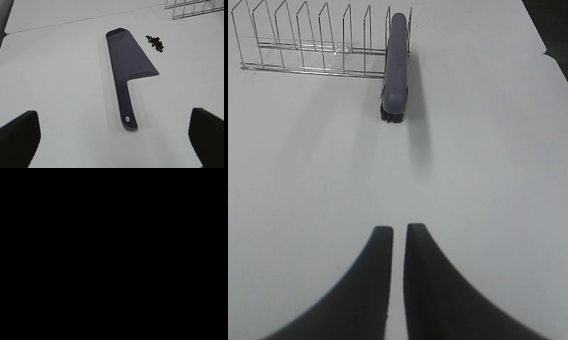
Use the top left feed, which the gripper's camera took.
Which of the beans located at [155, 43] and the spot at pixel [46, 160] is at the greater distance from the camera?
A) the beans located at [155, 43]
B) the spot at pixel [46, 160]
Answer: A) the beans located at [155, 43]
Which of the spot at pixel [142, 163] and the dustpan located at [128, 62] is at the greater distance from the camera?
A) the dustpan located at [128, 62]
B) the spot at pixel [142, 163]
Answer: A) the dustpan located at [128, 62]
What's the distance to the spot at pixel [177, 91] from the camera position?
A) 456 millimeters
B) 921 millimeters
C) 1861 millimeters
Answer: A) 456 millimeters
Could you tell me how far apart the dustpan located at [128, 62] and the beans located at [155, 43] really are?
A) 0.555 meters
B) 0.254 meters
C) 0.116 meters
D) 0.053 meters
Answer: C) 0.116 meters
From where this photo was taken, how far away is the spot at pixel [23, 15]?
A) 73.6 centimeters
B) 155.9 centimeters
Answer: A) 73.6 centimeters
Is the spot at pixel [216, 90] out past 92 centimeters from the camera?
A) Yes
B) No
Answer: B) No
